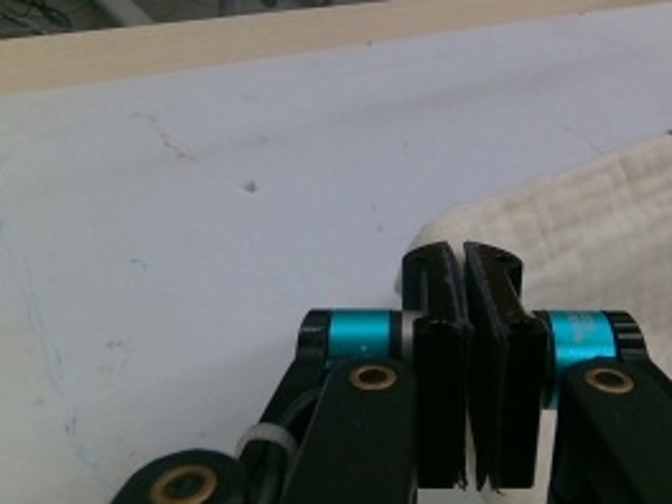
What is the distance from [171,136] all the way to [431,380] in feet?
0.712

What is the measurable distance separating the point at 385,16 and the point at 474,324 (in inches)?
13.11

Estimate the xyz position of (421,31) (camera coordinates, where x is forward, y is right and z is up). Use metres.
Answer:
(0.366, 0.057, 0.147)

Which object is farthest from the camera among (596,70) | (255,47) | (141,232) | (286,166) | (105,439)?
(596,70)

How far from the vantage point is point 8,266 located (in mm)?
208

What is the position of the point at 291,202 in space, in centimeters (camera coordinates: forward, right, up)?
(24.6, -1.9, 2.2)

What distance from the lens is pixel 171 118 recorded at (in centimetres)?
27.2

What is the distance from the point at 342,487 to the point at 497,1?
0.443 metres

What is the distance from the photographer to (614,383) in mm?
66

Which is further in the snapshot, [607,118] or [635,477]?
[607,118]

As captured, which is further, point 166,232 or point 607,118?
point 607,118

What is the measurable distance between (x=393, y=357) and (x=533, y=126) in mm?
267

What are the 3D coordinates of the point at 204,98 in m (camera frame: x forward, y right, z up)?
(0.286, -0.064, 0.077)

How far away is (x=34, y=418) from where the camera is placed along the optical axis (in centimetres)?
17.4

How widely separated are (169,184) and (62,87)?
0.271 feet

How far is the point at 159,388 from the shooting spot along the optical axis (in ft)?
0.603

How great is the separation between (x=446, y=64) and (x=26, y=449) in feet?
0.957

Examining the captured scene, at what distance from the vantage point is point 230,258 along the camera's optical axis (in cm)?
22.2

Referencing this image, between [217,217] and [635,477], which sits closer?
[635,477]

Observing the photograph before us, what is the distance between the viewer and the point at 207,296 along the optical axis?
8.23 inches

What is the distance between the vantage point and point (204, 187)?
0.806 feet

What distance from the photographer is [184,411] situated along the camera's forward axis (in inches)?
7.08

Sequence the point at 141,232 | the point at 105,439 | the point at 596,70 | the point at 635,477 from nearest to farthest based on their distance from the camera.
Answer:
the point at 635,477 < the point at 105,439 < the point at 141,232 < the point at 596,70
